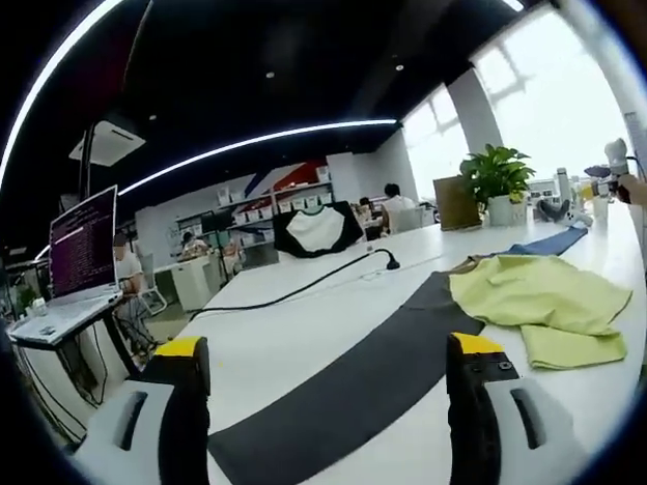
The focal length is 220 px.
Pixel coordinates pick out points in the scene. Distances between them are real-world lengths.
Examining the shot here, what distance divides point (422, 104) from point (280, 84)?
8.189 feet

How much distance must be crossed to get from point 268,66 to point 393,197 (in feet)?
7.343

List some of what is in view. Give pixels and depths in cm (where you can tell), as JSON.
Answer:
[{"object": "yellow shirt", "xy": [545, 302]}, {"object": "counter", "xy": [303, 327], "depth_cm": 33.8}, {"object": "dark strip", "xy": [348, 384], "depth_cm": 18.3}]

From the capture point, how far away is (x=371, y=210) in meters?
3.501

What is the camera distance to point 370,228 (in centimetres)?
329.4

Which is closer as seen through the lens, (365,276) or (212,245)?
(365,276)

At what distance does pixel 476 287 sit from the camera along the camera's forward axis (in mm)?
275

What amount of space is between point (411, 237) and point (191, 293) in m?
3.126

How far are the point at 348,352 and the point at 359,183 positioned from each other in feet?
17.506

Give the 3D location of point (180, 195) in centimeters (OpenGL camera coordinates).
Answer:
(-389.1, 127.5, -492.7)

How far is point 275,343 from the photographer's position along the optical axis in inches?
11.88

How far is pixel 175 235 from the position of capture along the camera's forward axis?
4.921 meters

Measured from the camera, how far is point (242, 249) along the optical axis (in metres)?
4.636

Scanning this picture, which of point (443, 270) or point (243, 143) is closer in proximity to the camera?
point (443, 270)

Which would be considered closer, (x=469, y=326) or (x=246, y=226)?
(x=469, y=326)

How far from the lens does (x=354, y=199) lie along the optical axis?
17.148 feet

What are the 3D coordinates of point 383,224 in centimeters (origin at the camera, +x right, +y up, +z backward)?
(81.5, 24.9, -290.7)

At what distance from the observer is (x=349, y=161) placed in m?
5.244
